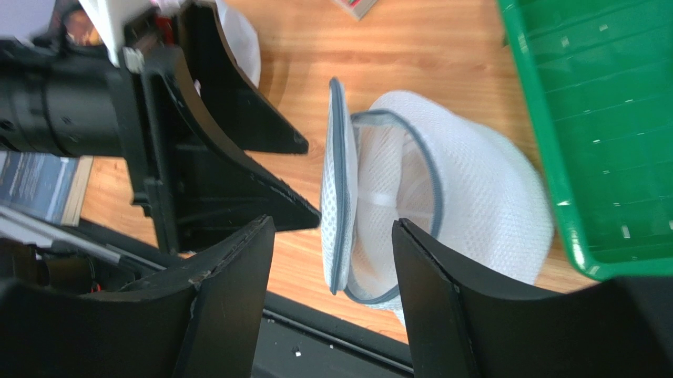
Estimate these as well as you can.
**Question:** Under 17 cm from my fingertips to the green tray seen at column 592, row 45? Reply YES or NO.
**Answer:** NO

